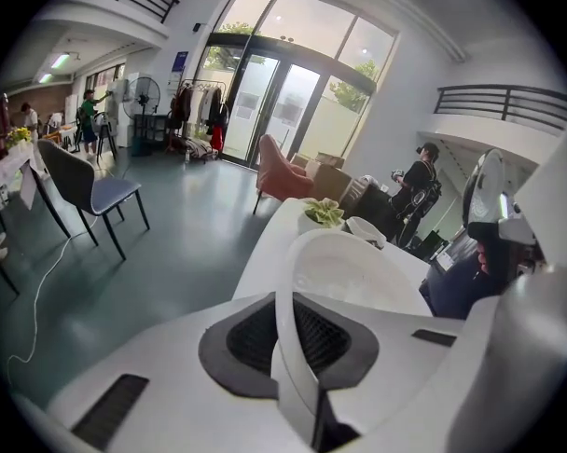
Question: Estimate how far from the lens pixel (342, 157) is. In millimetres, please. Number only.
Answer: 2604

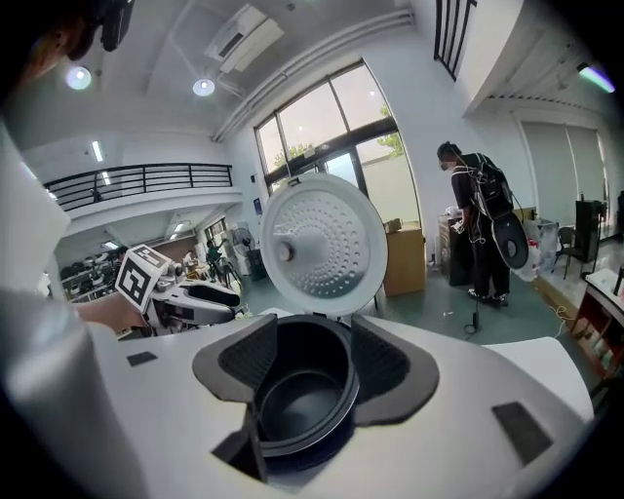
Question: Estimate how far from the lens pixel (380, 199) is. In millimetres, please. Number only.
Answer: 2699

